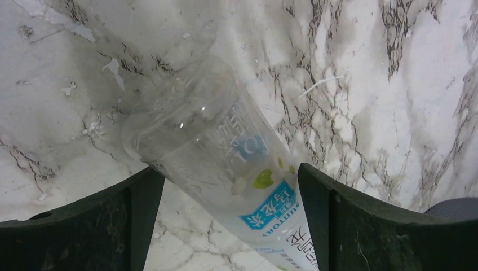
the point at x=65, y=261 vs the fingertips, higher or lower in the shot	lower
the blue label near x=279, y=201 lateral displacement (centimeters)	right by 3
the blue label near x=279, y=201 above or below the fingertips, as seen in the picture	below
